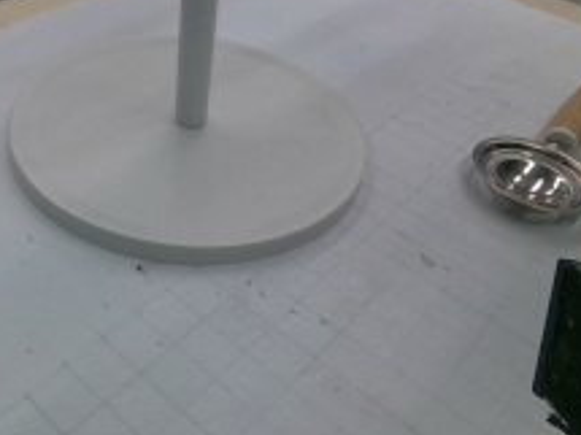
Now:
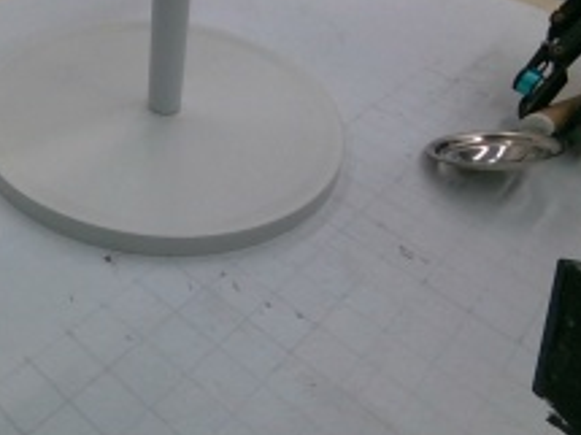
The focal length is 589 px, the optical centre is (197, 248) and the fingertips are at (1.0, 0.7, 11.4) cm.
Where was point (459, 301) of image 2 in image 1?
[480, 308]
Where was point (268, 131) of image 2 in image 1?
[292, 143]
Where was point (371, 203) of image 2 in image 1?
[393, 213]
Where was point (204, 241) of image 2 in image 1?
[230, 251]
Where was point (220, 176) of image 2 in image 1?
[245, 188]
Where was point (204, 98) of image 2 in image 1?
[229, 112]
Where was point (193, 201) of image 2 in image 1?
[219, 212]
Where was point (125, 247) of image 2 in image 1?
[155, 257]
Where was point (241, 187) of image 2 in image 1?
[266, 199]
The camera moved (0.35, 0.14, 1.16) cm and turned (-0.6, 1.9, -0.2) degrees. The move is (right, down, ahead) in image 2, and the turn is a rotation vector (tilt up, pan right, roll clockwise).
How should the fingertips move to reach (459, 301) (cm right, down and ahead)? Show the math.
In image 1: (480, 308)
Lens distortion: small
With the camera's turn undone = (480, 308) rotated by (0.6, -1.9, 0.2) degrees = (456, 302)
Disparity in x = 456 - 459 = -3 px, too small to triangulate
Estimated depth ≈ 27.4 cm
Right of the camera = (x - centre x) · depth / focal length = (459 - 197) · 27.4 / 589 = 12.2 cm
Down from the camera = (y - centre y) · depth / focal length = (301 - 248) · 27.4 / 589 = 2.5 cm
From the fingertips = (right, down, depth) - fingertips = (12.2, 2.5, 27.4) - (1.0, 0.7, 11.4) = (11.2, 1.8, 16.0) cm
Would closing now pinch that exact spot? no
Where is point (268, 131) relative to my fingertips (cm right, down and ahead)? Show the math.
In image 1: (292, 143)
Lens distortion: small
With the camera's turn undone = (292, 143) rotated by (0.6, -1.9, 0.2) degrees = (273, 137)
Disparity in y = 137 - 131 = 6 px, too small to triangulate
Estimated depth ≈ 33.3 cm
Right of the camera = (x - centre x) · depth / focal length = (268 - 197) · 33.3 / 589 = 4.0 cm
Down from the camera = (y - centre y) · depth / focal length = (131 - 248) · 33.3 / 589 = -6.6 cm
From the fingertips = (right, down, depth) - fingertips = (4.0, -6.6, 33.3) - (1.0, 0.7, 11.4) = (3.0, -7.3, 21.9) cm
Would closing now pinch that exact spot? no
